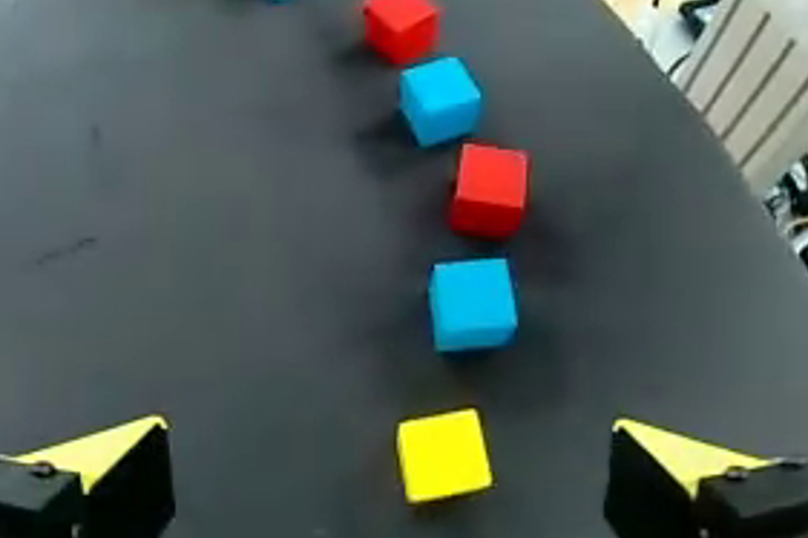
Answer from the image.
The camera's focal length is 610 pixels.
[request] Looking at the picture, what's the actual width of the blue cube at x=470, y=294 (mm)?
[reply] 33 millimeters.
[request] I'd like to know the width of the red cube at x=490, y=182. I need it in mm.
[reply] 32 millimeters.
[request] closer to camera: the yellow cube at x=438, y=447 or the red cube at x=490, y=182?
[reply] The yellow cube.
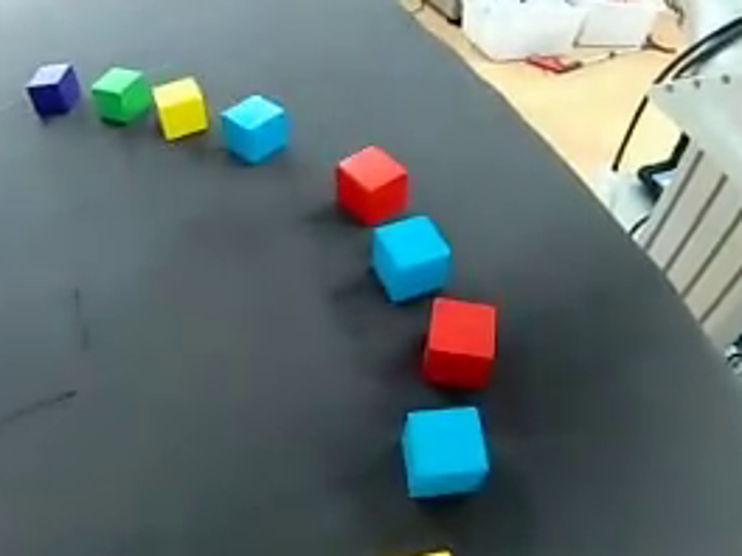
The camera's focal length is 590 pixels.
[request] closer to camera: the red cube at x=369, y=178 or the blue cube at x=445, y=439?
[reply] The blue cube.
